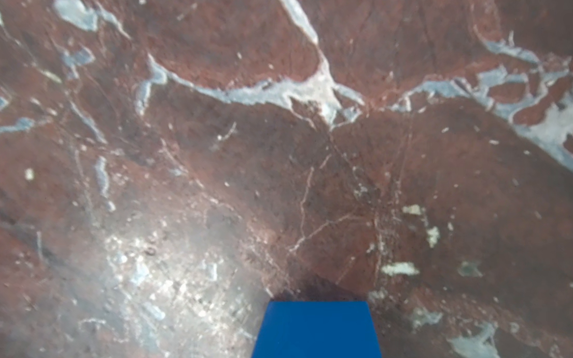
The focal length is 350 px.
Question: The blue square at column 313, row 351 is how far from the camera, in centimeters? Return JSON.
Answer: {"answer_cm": 8.5}

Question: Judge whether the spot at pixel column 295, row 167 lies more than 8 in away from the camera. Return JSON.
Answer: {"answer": false}

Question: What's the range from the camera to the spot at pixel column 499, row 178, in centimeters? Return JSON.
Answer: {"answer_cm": 10.0}

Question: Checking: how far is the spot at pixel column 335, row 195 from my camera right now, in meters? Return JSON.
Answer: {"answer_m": 0.106}

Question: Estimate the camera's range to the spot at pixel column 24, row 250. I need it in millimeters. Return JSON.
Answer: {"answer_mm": 119}

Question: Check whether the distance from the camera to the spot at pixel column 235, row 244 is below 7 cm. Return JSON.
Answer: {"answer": false}

